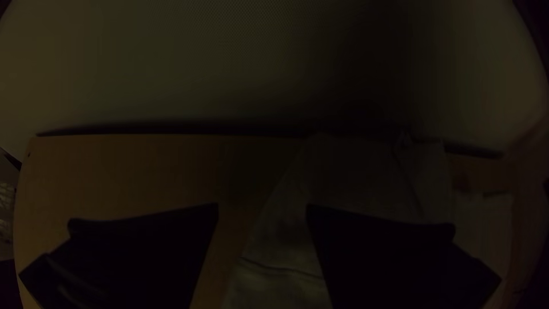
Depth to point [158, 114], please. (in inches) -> around 6.1 inches
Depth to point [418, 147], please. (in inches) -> around 6.4 inches
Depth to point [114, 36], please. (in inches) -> around 3.2 inches
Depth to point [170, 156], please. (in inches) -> around 5.6 inches
